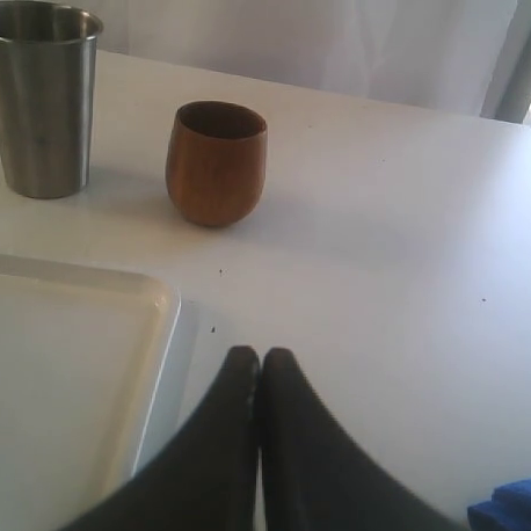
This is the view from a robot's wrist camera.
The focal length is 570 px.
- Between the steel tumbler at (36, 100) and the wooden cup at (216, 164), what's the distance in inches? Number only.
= 4.9
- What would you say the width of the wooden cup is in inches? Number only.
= 2.8
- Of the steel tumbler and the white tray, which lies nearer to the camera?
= white tray
